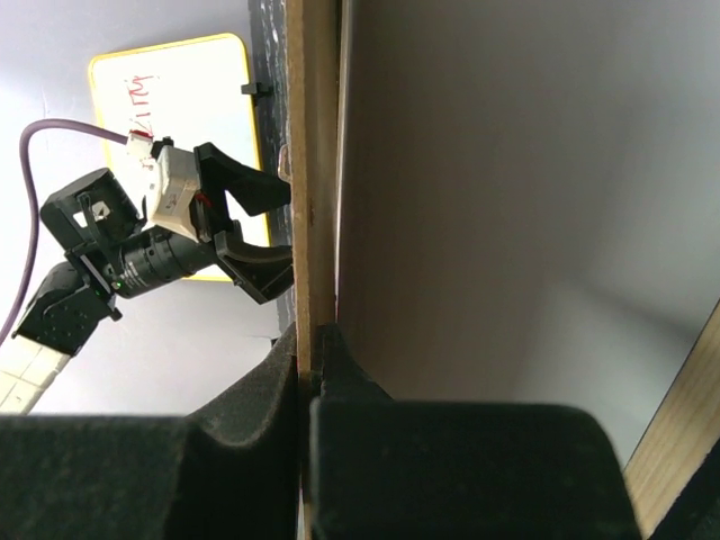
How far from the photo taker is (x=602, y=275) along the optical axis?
17.3 centimetres

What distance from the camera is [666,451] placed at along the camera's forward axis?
15.3 cm

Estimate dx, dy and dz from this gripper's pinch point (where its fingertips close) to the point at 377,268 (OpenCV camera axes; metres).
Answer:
(0.023, -0.020, 0.072)

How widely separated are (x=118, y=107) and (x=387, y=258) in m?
0.664

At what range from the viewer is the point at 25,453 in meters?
0.030

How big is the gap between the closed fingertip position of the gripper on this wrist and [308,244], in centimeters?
4.6

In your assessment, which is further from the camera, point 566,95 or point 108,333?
point 108,333

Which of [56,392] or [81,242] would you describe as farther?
[56,392]

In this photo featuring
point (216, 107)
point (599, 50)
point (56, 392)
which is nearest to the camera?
point (599, 50)

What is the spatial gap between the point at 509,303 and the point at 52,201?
15.28 inches

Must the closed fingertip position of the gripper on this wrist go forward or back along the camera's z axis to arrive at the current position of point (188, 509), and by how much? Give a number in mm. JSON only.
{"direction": "back", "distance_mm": 116}

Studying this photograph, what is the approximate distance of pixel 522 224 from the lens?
0.646 ft

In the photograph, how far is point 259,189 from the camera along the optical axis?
1.604 feet

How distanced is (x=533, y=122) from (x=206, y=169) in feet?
1.096

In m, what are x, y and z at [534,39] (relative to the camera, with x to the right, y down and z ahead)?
(0.061, -0.081, 0.174)

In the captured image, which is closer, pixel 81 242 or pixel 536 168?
pixel 536 168

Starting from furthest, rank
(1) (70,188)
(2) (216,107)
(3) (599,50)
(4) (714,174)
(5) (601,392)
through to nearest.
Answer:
(2) (216,107) > (1) (70,188) > (5) (601,392) > (3) (599,50) > (4) (714,174)

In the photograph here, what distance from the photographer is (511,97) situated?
0.187 metres

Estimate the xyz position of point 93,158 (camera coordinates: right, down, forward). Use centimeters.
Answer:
(-42.1, -17.7, 74.9)

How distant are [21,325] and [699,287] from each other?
49.8 centimetres

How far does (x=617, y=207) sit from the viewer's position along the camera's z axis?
16.3 cm

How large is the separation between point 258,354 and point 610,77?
2.822 ft

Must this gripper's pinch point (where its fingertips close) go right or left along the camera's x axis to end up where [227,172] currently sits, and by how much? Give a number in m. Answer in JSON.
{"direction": "left", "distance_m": 0.111}

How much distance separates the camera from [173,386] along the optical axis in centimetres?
89.5

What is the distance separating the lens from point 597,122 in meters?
0.162

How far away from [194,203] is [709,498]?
0.362 metres

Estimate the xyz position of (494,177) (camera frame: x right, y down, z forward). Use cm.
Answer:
(5.4, -3.7, 19.9)
